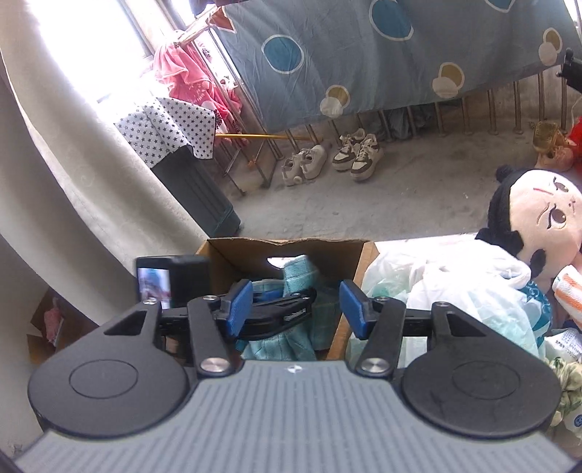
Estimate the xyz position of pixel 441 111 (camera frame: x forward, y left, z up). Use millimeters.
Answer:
(1222, -795, 644)

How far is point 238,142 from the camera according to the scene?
5.959 ft

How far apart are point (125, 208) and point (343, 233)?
858 mm

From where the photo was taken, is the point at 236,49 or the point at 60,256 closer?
the point at 60,256

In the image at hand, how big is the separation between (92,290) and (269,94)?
4.541ft

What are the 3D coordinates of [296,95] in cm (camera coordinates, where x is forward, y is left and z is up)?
(143.2, -1.3, 77.6)

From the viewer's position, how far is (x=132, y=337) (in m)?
0.068

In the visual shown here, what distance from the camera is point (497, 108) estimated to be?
1024 mm

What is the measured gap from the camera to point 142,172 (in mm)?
724

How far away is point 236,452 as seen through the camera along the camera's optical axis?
0.037m

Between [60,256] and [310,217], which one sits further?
[310,217]

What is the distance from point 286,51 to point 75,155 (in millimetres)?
1175

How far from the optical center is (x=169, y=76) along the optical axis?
151.0cm

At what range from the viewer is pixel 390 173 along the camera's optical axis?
1293 millimetres

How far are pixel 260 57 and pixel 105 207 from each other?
3.900 feet

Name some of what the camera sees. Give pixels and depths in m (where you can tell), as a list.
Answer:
- box (359,262)
- curtain (73,203): 0.547 m
- blue spotted sheet (364,55): 1.115 m
- cloth (296,271)
- plush doll (542,218)

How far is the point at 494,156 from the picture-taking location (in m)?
1.022

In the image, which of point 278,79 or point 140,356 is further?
point 278,79
